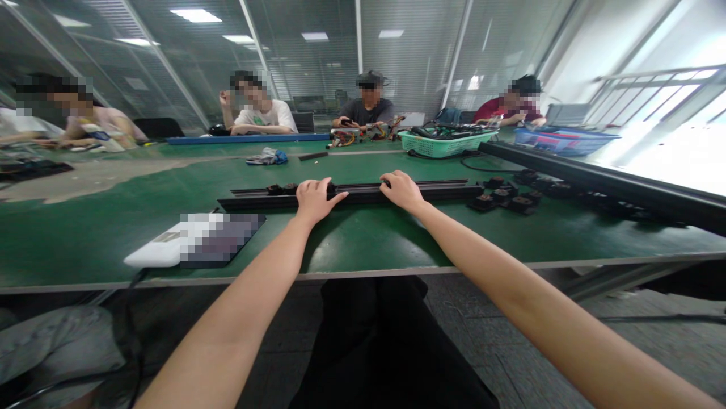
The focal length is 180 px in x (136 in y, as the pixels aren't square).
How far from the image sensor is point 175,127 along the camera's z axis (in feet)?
5.576

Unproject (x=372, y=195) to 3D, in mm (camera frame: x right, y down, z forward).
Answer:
(16, -50, 435)

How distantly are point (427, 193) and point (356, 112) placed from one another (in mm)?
1703

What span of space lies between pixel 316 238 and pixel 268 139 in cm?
125.6

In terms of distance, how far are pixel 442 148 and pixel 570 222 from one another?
0.524m

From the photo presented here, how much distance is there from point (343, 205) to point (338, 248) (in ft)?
0.491

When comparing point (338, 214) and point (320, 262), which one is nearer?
point (320, 262)

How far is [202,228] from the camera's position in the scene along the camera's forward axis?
0.339 m

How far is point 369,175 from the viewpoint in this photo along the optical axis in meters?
0.655

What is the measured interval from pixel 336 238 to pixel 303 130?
2.063m

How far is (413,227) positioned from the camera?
1.148 feet

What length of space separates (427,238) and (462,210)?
16.1cm

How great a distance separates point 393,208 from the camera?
16.19 inches

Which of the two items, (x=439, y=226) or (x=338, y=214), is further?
(x=338, y=214)

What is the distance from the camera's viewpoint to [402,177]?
14.13 inches

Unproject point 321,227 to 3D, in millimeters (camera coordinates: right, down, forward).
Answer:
(-91, 47, 363)

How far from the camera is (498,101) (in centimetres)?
153.7

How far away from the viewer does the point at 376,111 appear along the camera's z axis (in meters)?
1.613

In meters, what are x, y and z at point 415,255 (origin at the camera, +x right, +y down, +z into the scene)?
(0.080, 0.098, 0.289)

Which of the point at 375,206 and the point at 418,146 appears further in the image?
the point at 418,146

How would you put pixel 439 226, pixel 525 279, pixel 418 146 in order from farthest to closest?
1. pixel 418 146
2. pixel 439 226
3. pixel 525 279

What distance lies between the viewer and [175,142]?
1.208 m

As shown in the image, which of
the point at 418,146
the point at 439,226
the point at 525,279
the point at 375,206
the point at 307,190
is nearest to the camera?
the point at 525,279
